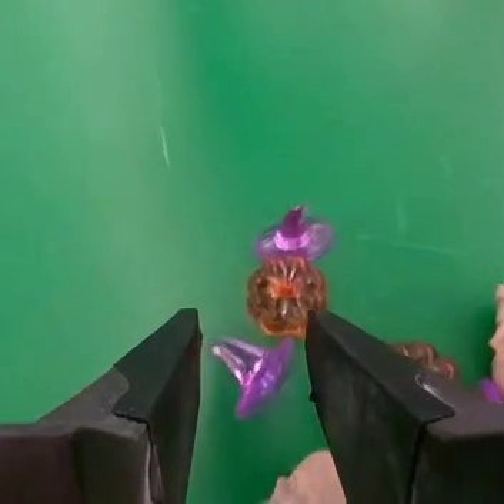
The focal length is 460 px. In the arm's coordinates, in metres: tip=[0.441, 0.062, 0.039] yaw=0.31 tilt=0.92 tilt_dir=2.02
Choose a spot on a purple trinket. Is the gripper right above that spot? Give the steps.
Purple trinket: pixel (257, 366)
Where the gripper would land: (263, 365)
Error right in the picture ≈ -0.002 m
Error up in the picture ≈ 0.001 m
Picture right, in the arm's axes = (cos(yaw), sin(yaw)) = (cos(0.31), sin(0.31)) = (0.952, 0.305)
Picture up, in the arm's axes = (-sin(yaw), cos(yaw)) = (-0.305, 0.952)
Move = error right × picture right + error up × picture up = -0.002 × (0.952, 0.305) + 0.001 × (-0.305, 0.952) = (-0.002, 0.000) m
New position = tip + move = (0.441, 0.062) + (-0.002, 0.000) = (0.439, 0.062) m
Distance to move = √((-0.002)² + 0.000²) = 0.002 m
Lined up (within 0.02 m)? 0.002 < 0.02, so yes
